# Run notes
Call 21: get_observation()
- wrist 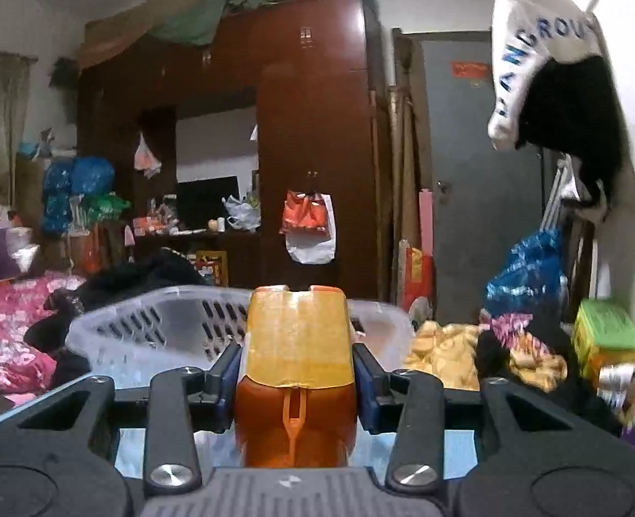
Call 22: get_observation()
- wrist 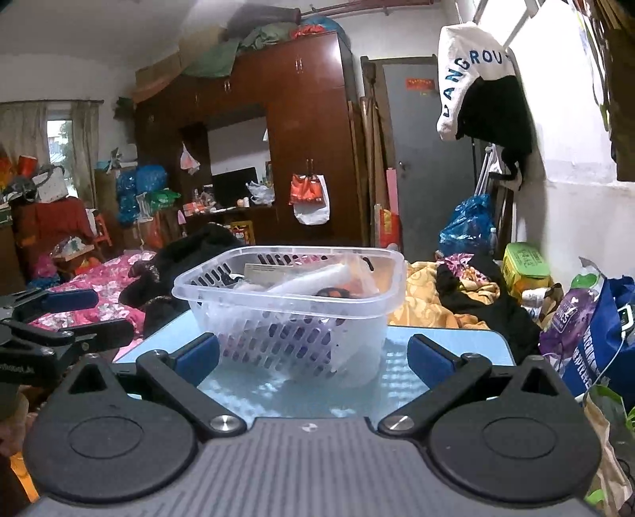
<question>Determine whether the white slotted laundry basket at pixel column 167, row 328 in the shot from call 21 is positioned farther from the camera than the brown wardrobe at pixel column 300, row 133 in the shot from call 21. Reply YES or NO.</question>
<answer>NO.</answer>
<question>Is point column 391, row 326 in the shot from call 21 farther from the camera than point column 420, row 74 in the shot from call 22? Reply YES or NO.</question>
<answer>NO.</answer>
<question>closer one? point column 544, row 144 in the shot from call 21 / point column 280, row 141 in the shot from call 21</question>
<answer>point column 544, row 144 in the shot from call 21</answer>
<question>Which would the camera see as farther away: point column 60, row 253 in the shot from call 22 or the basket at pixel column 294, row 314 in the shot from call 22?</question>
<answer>point column 60, row 253 in the shot from call 22</answer>
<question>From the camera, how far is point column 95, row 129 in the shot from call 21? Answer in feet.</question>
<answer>10.6</answer>
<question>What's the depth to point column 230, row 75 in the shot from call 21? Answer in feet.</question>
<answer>8.9</answer>
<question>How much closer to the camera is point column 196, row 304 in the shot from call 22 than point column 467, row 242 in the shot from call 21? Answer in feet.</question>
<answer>7.5</answer>
